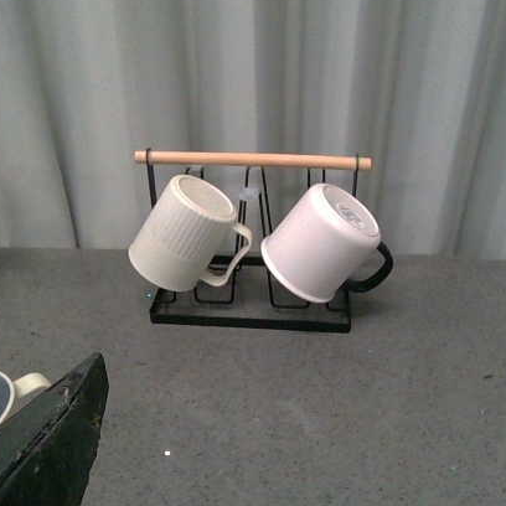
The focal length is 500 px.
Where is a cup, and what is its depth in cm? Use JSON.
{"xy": [191, 218], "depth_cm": 46.7}
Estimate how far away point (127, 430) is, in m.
0.427
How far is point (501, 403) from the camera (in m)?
0.453
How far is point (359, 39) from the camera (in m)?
0.558
